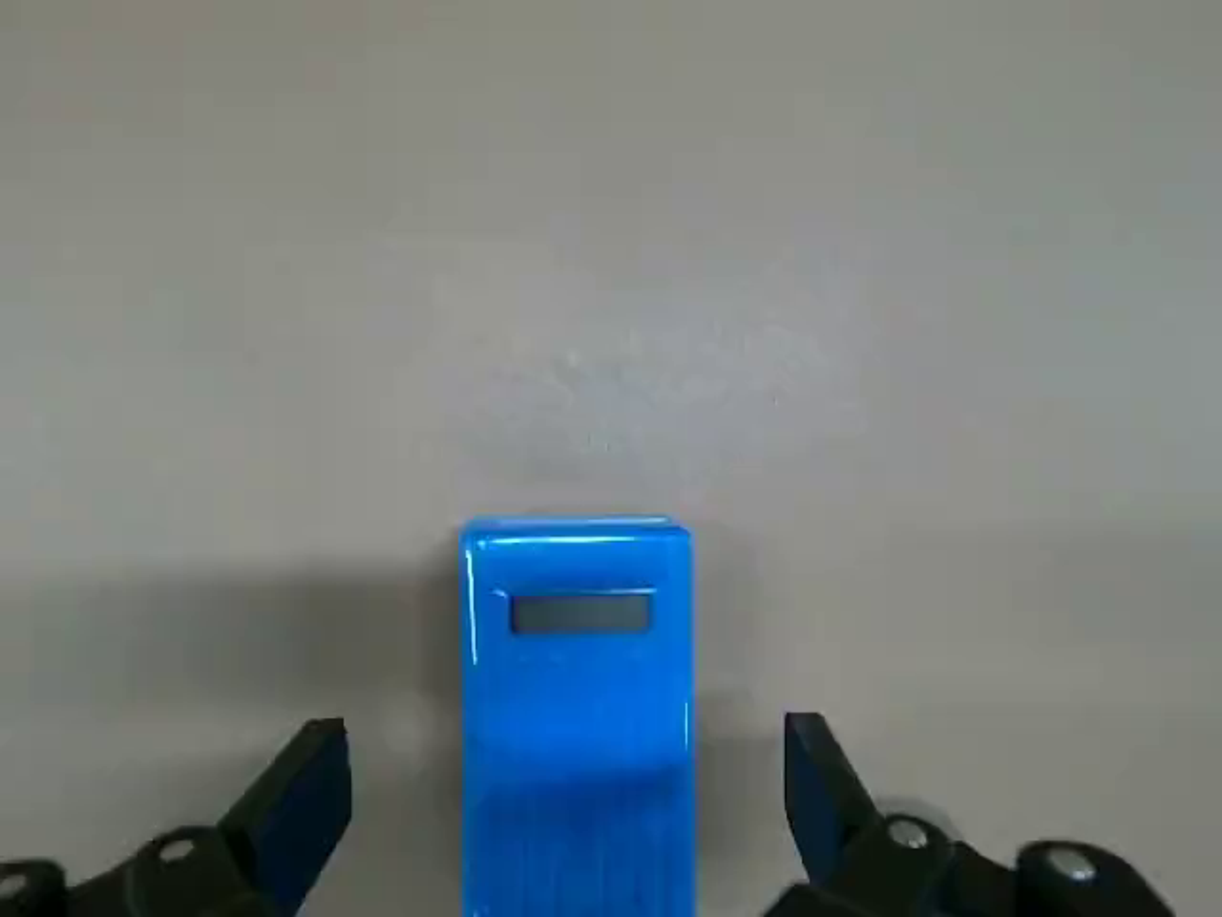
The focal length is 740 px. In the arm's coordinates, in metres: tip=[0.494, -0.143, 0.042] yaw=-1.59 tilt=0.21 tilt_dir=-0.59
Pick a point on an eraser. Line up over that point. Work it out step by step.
Eraser: at (577, 707)
Spot straight below the gripper: (572, 716)
Gap right in the picture ~ 0.001 m
Gap up in the picture ~ 0.002 m
Picture right, in the arm's axes = (cos(yaw), sin(yaw)) = (cos(-1.59), sin(-1.59)) = (-0.019, -1.000)
Picture up, in the arm's axes = (-sin(yaw), cos(yaw)) = (1.000, -0.019)
Move = gap right * picture right + gap up * picture up = 0.001 * (-0.019, -1.000) + 0.002 * (1.000, -0.019) = (0.002, -0.001) m
Target = tip + move = (0.494, -0.143) + (0.002, -0.001) = (0.496, -0.144) m
Distance to move = sqrt(0.002**2 + (-0.001)**2) = 0.002 m
Lined up already (within 0.02 m)? 0.002 < 0.02, so yes
